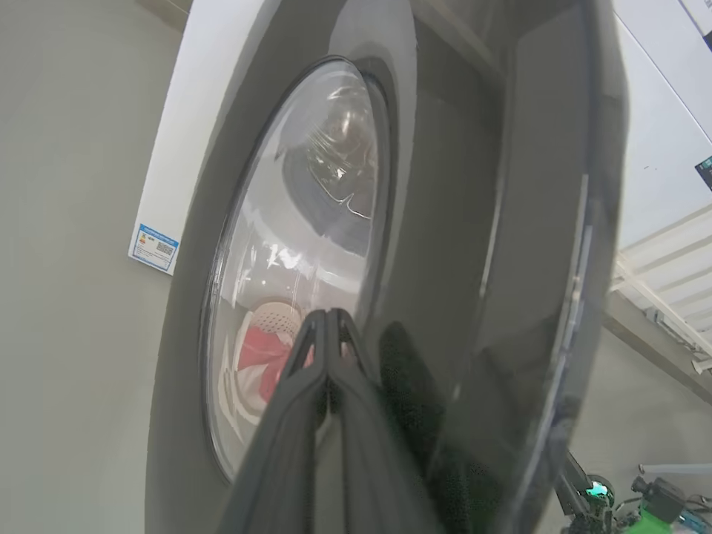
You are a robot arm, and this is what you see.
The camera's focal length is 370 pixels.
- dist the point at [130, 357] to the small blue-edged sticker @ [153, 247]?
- I get 20.1 cm.
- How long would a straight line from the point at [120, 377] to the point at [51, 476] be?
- Somewhere around 15.7 cm.
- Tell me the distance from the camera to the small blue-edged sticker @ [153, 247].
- 55.5 cm from the camera.
